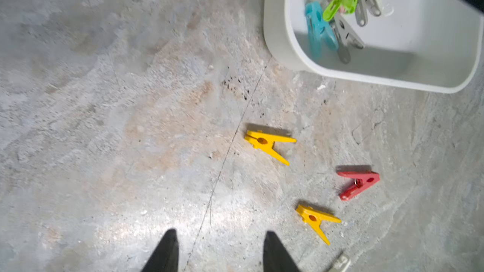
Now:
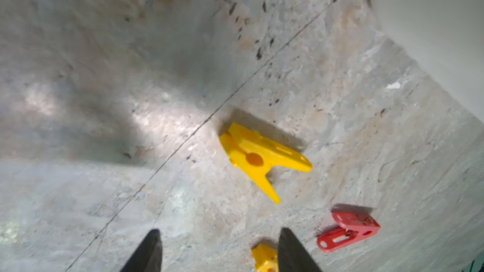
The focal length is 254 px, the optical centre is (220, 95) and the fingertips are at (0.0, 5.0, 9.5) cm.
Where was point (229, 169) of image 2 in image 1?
[256, 154]
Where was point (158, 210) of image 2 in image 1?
[231, 186]
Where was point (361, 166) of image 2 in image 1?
[335, 136]
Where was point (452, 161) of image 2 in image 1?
[411, 116]
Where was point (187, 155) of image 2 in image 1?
[233, 151]
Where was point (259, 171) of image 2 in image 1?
[269, 147]
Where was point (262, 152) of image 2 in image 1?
[264, 136]
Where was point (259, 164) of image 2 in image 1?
[265, 142]
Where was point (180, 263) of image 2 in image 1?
[254, 224]
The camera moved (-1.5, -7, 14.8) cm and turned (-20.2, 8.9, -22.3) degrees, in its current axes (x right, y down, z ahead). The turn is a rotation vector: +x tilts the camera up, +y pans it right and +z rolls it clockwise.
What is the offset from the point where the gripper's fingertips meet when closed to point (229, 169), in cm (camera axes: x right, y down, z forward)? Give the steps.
Match in image 1: (256, 154)
Lens distortion: small
Without the rotation = (256, 154) rotated by (20.2, -8.9, 22.3) degrees = (209, 67)
Parallax in y = 67 - 169 = -102 px
Pixels from centre = 67 - 95 = -28 px
Depth = (focal length * move down - pixels from centre * move ahead) / parallax = (254 * (-7) - (-28) * 14.8) / (-102) = (-1778 - (-414.4)) / (-102) = -1363.6 / (-102) = 13.4 cm
Right of the camera ≈ 0.5 cm
Down from the camera ≈ 3.7 cm
From the fingertips = (right, down, depth) - fingertips = (0.5, 3.7, 13.4) - (0.0, 5.0, 9.5) = (0.5, -1.3, 3.9) cm
Would closing now pinch that exact spot? no
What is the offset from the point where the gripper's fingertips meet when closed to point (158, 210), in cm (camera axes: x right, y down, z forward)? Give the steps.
Match in image 1: (231, 186)
Lens distortion: small
Without the rotation = (231, 186) rotated by (20.2, -8.9, 22.3) degrees = (176, 85)
Parallax in y = 85 - 210 = -125 px
Pixels from centre = 85 - 95 = -10 px
Depth = (focal length * move down - pixels from centre * move ahead) / parallax = (254 * (-7) - (-10) * 14.8) / (-125) = (-1778 - (-148)) / (-125) = -1630 / (-125) = 13.0 cm
Right of the camera ≈ -3.2 cm
Down from the camera ≈ 5.5 cm
From the fingertips = (right, down, depth) - fingertips = (-3.2, 5.5, 13.0) - (0.0, 5.0, 9.5) = (-3.2, 0.5, 3.5) cm
Would closing now pinch that exact spot? no
